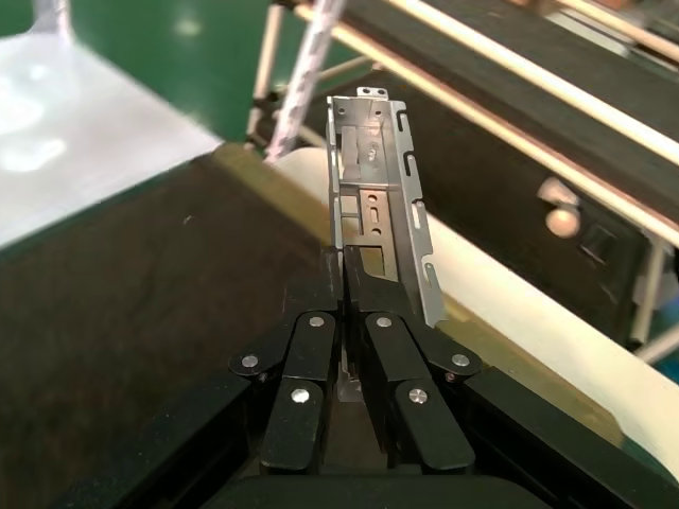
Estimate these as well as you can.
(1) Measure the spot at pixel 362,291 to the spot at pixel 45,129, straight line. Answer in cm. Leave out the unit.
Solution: 55.8
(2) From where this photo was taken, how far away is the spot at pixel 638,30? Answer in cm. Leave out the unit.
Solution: 129.6
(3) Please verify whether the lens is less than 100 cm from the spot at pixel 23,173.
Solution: yep
